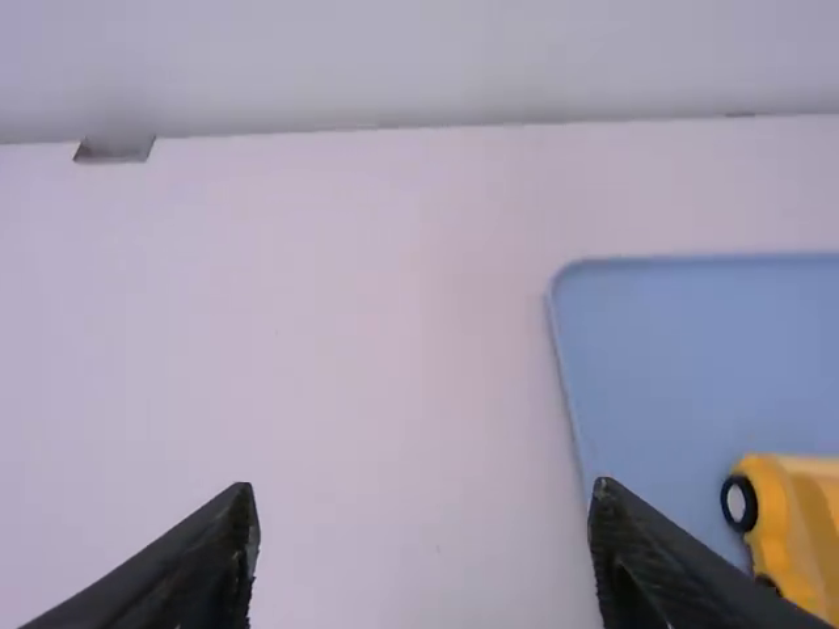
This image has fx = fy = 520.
[INFO] the yellow car left or right of hand: Right
[INFO] fingers to the yellow car forward along the tool axis: 0.110 metres
[INFO] sideways offset of the blue tray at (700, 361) from fingertips: 0.174 metres right
[INFO] the blue tray offset from fingertips along pointing direction: 0.209 metres
